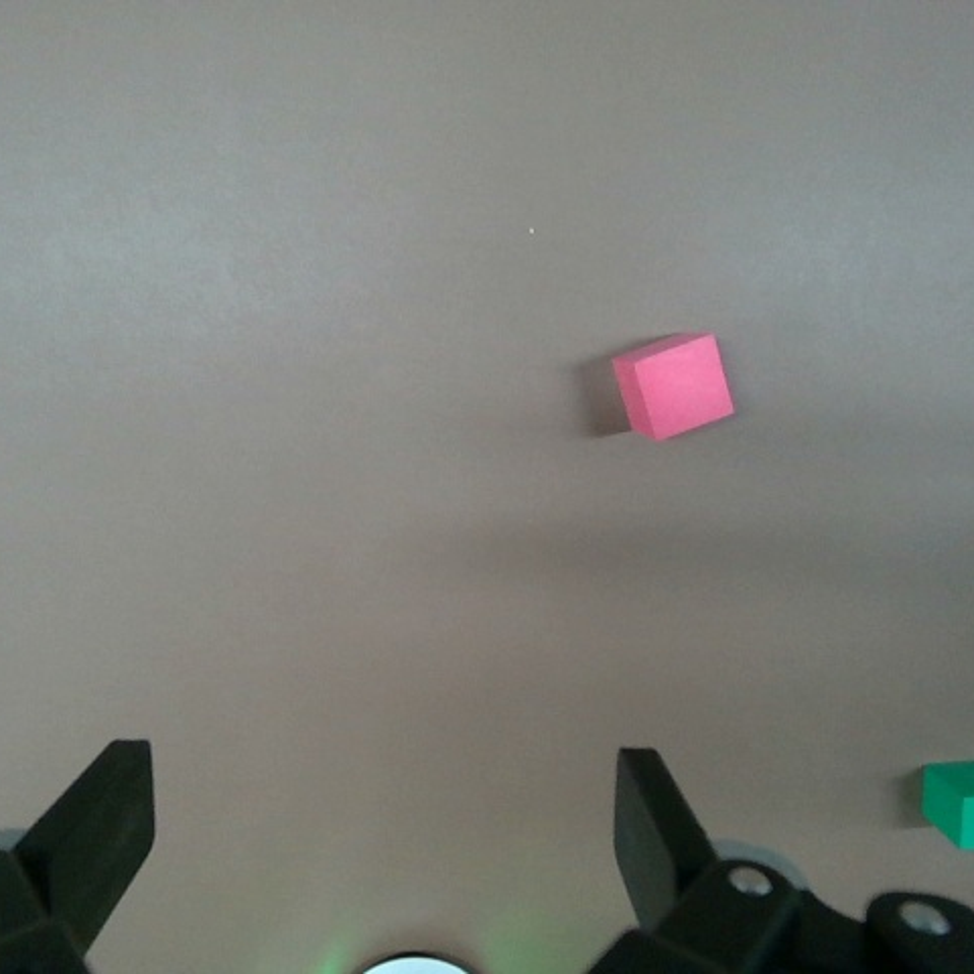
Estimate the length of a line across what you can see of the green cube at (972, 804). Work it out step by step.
Real span ≈ 7.3 cm
Opposite edges: (972, 761), (972, 849)
Apparent span = 849 - 761 = 88 px
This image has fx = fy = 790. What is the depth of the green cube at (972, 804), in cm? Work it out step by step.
Depth = focal length × real span / apparent span = 790 × 7.3 / 88 = 65.5 cm
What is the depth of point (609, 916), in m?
0.714
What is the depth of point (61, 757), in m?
0.664
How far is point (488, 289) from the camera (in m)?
0.594
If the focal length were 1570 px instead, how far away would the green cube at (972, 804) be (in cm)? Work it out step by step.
Depth = focal length × real span / apparent span = 1570 × 7.3 / 88 = 130.2 cm
